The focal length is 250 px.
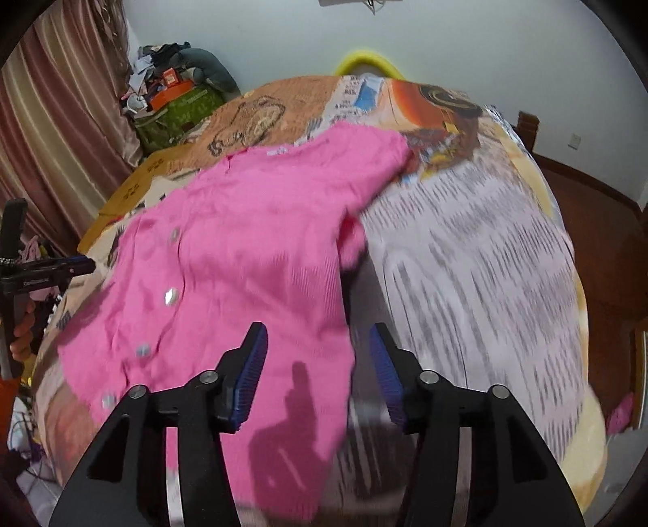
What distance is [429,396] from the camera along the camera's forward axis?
66mm

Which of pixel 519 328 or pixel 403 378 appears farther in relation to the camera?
pixel 519 328

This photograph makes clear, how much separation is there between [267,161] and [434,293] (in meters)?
0.28

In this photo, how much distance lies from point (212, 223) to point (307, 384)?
15.8 cm

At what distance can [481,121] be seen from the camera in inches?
13.63

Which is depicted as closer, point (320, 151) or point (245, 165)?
point (320, 151)

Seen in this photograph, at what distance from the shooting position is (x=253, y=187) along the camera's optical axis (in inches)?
9.69

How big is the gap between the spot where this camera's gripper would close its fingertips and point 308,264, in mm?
55

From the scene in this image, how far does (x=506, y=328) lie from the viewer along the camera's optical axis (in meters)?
0.12

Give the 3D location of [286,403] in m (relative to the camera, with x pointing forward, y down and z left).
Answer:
(0.140, 0.085, 0.019)

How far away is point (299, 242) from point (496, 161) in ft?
1.03

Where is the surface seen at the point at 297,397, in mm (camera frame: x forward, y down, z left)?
(142, 81, 12)

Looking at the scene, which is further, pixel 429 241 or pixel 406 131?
pixel 406 131

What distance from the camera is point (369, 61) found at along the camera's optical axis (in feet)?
3.12

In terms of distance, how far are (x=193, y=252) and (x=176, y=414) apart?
0.17m

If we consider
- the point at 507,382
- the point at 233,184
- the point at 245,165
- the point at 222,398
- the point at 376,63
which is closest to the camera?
the point at 222,398

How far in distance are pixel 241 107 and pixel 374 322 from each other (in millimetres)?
688

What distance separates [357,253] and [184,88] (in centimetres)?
168.7

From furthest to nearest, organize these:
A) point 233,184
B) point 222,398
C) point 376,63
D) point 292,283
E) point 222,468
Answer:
point 376,63, point 233,184, point 292,283, point 222,398, point 222,468

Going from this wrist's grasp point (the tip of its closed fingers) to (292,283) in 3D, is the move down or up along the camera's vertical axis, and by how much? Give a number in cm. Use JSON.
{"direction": "up", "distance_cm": 2.6}

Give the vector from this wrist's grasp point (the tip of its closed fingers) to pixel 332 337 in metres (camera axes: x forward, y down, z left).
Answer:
(0.029, 0.008, -0.010)

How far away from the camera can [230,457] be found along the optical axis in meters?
0.12

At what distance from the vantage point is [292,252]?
0.17 meters

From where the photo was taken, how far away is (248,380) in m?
0.08

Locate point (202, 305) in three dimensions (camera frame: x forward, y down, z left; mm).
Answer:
(194, 31, 96)

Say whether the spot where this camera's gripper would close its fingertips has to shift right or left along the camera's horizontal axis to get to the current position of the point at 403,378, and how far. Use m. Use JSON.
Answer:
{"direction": "right", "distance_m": 0.029}

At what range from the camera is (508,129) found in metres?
0.37
